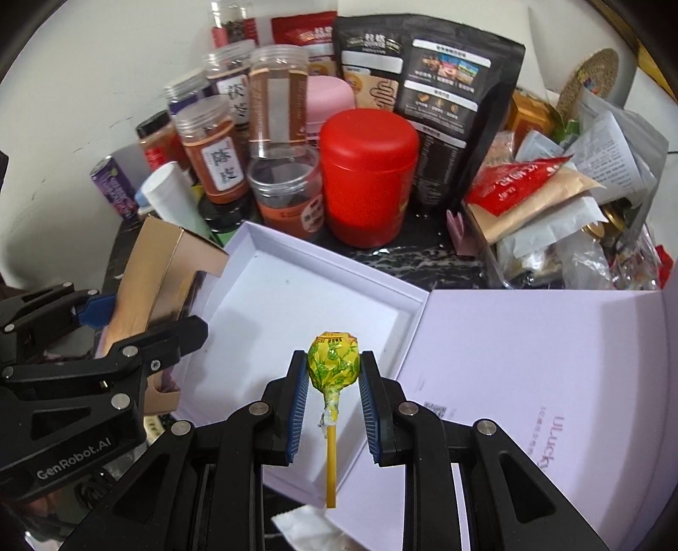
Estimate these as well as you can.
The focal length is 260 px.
1. What's the spatial distance between the surface at (330, 199) and the lollipop at (334, 360), in inches?
8.5
2. What's the spatial distance between the gold box at (170, 271) and the surface at (143, 373), in inches?
1.9
3. What's the spatial distance between the surface at (441, 287) and the surface at (342, 390), in inches?
6.6
4. What's the spatial distance between the surface at (323, 506) and the surface at (507, 166), in inches?
16.6
5. From this vantage point, how far off is the lollipop at (334, 360), in inches?
4.2
6. How far does the camera sit from the gold box at (170, 271), in inches?
4.0
7. Find the distance between the surface at (323, 506) and the camera. (Unit: inches)
6.2
